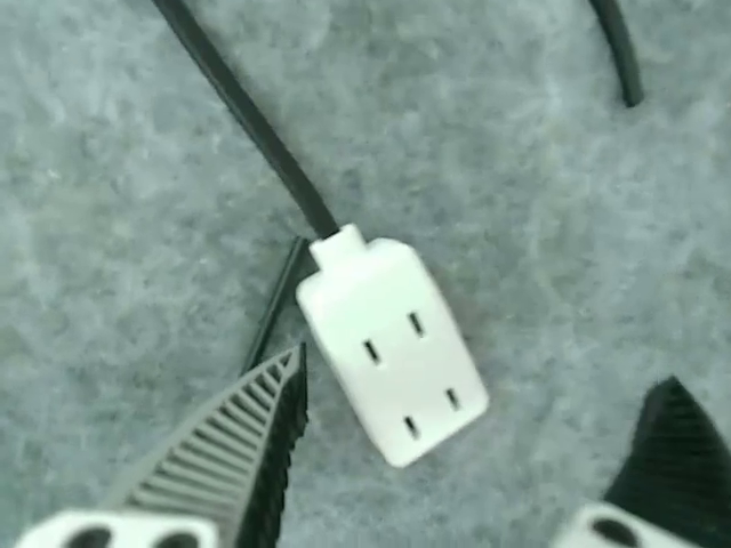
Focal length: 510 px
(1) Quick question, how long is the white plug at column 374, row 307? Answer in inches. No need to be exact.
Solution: I'd put the white plug at column 374, row 307 at 2in.
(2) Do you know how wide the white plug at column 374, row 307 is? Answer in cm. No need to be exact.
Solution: About 3cm across.
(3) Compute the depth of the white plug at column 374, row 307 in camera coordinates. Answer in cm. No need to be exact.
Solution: Roughly 11cm from the viewpoint.
